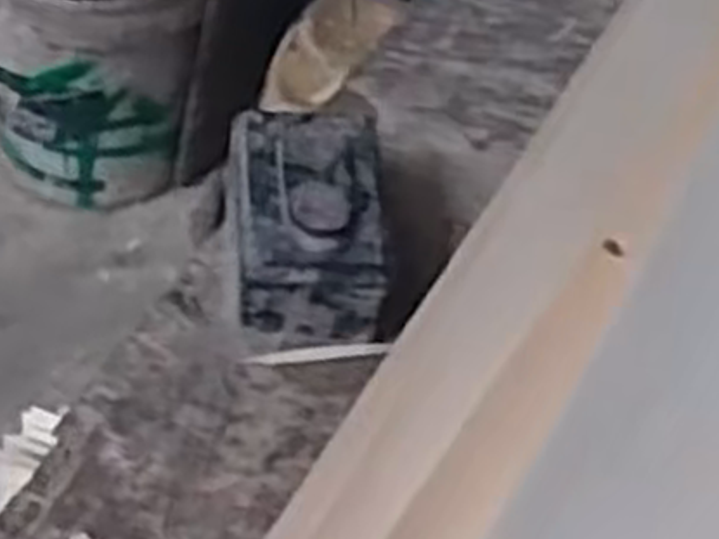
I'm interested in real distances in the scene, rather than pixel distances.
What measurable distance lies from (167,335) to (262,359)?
0.162ft

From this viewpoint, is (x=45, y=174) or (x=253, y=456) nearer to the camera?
(x=253, y=456)

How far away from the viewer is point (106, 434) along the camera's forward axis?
0.657 metres

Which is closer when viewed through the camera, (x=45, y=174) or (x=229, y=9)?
(x=229, y=9)

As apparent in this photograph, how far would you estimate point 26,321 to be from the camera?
65.68 inches

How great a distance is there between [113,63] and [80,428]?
939 mm

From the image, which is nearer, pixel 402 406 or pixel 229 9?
pixel 402 406

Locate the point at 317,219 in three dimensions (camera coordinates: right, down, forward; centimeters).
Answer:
(-2.0, -2.4, 66.8)

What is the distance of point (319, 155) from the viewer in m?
0.690

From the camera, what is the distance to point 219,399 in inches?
26.69

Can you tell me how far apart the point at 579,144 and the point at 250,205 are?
0.171m

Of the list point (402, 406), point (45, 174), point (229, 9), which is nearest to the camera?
point (402, 406)

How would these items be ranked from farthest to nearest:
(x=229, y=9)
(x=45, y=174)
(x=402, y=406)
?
(x=45, y=174), (x=229, y=9), (x=402, y=406)

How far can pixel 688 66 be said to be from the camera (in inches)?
27.56

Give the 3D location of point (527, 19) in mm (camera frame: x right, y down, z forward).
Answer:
(105, -157, 870)

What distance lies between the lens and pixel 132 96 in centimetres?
158.5

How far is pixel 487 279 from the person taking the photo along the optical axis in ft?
2.190

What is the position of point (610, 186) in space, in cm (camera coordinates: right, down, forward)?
(12.0, -4.0, 67.0)

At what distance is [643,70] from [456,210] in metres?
0.128

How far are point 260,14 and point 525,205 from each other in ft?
2.988

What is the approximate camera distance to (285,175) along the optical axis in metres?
0.680

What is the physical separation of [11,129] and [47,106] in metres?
0.076

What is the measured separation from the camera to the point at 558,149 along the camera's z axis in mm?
712
